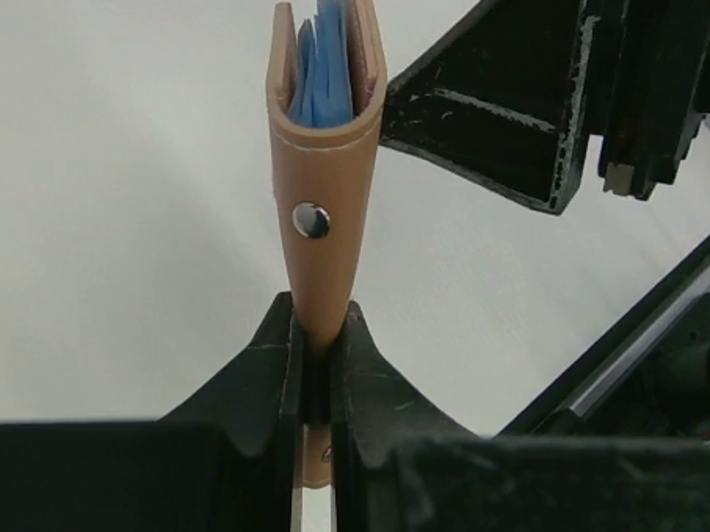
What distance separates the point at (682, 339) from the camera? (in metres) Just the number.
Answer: 0.492
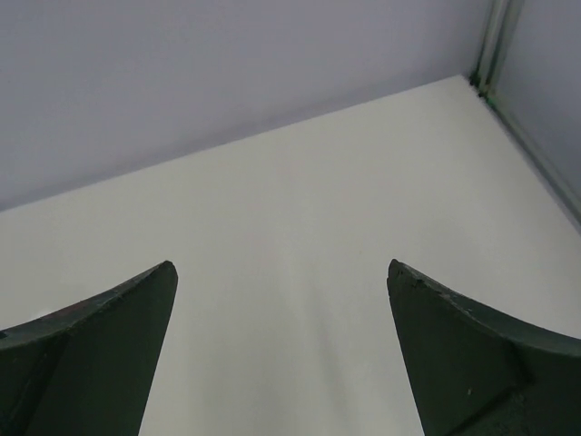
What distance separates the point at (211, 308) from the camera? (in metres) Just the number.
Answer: 0.434
